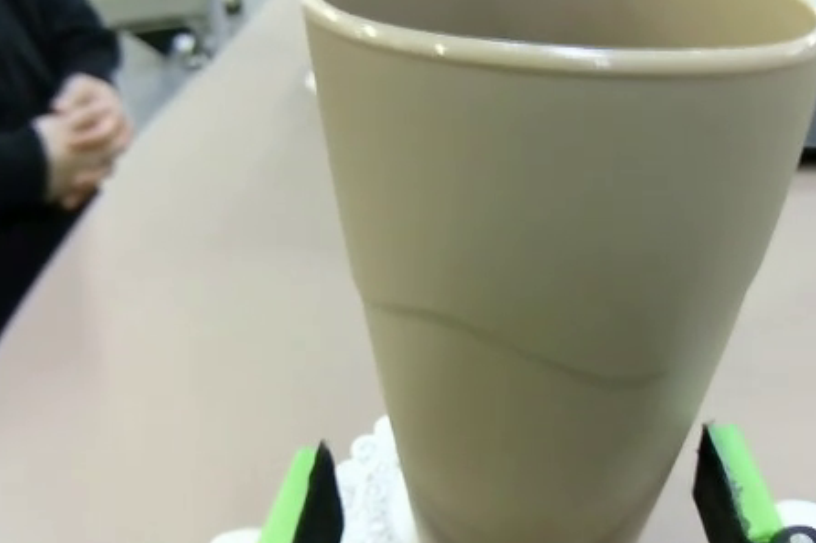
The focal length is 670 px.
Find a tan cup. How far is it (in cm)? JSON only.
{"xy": [566, 123], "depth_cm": 7.4}
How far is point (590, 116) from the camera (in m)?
0.073
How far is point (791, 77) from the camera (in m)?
0.077
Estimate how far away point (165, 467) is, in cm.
20.3
